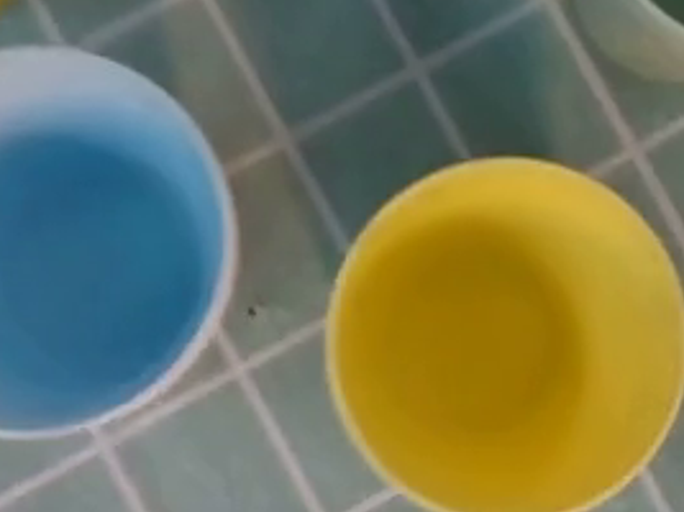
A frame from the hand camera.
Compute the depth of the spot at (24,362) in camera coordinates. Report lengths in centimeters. 37.7 cm
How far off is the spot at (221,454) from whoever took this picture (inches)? 16.3 in
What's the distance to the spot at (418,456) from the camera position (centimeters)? 36.8 cm
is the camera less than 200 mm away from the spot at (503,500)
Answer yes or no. No
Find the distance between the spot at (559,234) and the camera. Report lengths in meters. 0.371 m
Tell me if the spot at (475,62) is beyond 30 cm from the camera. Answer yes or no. Yes
